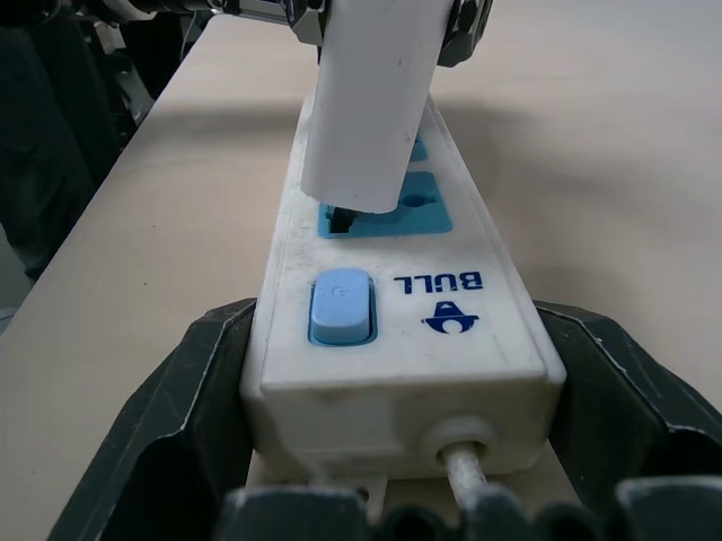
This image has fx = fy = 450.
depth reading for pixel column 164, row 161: 22.4 cm
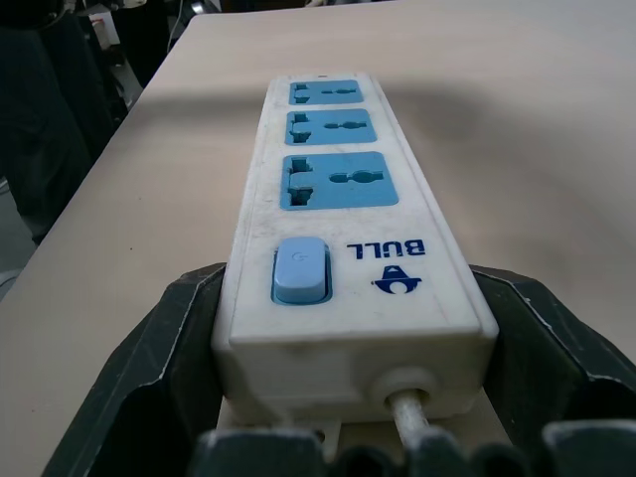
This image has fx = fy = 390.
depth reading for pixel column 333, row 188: 10.9 cm
